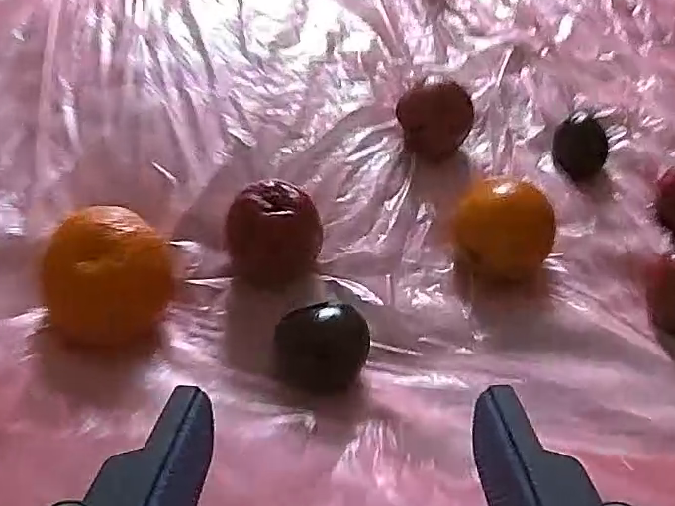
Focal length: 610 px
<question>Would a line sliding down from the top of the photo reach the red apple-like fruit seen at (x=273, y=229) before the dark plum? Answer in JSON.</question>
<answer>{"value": "yes"}</answer>
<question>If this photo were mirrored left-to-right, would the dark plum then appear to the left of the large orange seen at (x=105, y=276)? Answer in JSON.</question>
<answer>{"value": "yes"}</answer>
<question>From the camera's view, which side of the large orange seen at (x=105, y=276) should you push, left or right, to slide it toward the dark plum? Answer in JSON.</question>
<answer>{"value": "left"}</answer>
